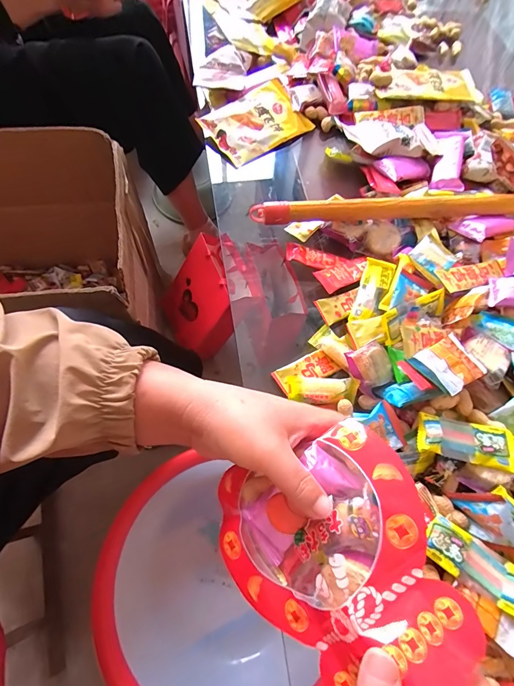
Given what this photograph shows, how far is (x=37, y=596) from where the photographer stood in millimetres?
632

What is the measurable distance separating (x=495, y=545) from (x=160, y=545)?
1.515ft

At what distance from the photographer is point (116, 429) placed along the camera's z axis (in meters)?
0.249

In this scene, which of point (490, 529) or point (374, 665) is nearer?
point (374, 665)

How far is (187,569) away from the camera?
0.541 metres

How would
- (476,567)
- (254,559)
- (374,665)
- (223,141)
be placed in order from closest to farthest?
(374,665), (254,559), (476,567), (223,141)

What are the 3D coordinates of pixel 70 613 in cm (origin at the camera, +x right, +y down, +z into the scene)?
(-34.6, 50.3, 62.9)

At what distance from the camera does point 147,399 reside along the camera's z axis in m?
0.250

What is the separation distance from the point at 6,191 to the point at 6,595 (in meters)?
0.783

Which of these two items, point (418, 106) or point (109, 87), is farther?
point (109, 87)

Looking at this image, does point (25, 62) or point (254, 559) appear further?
point (25, 62)

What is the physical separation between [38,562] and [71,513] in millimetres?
95

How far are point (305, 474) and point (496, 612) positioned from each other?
0.708ft

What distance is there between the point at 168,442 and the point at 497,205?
47.9cm

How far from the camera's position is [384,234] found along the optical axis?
0.423m

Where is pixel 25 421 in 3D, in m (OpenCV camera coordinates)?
(-0.165, 0.056, 0.242)

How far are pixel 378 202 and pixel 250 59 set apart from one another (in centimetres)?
35.3

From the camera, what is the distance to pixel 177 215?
1032 millimetres

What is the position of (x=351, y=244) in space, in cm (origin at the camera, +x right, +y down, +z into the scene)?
(11.9, -12.4, 42.8)

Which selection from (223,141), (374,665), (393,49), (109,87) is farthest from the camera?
(109,87)

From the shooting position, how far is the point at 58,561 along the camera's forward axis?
662mm

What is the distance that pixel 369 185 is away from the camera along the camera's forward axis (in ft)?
1.499

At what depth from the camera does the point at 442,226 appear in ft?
1.495
